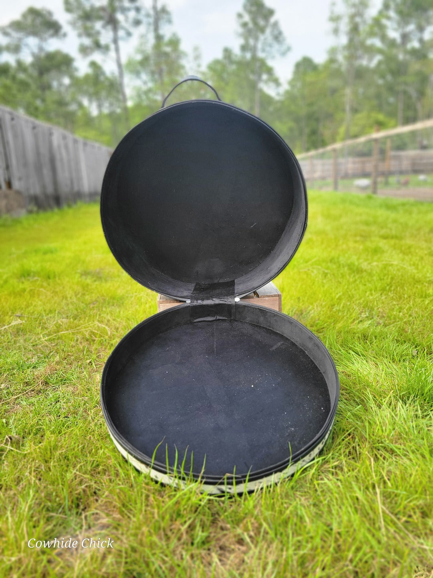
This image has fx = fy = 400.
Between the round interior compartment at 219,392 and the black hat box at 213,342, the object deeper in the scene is the black hat box.
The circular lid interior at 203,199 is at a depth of 35.6 in.
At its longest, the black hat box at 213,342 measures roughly 34.4 in.
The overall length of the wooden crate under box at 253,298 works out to 11.4 in.
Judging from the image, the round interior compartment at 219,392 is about 17.4 in long.
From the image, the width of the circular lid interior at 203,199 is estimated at 17.8 in.
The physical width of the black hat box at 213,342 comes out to 14.9 in.
